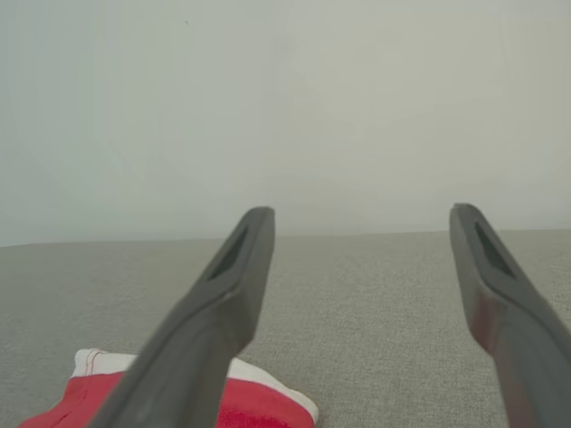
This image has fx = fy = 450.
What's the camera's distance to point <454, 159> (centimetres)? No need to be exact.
Looks like 55 centimetres.
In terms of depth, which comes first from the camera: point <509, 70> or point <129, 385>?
point <129, 385>
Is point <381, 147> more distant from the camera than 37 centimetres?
yes
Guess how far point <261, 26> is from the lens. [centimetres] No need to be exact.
57 centimetres from the camera.
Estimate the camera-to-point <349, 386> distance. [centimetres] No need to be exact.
Roughly 28 centimetres from the viewpoint.
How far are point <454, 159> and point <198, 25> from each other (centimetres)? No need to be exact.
Around 37 centimetres, point to point.
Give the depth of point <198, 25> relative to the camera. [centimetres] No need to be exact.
Its depth is about 60 centimetres.
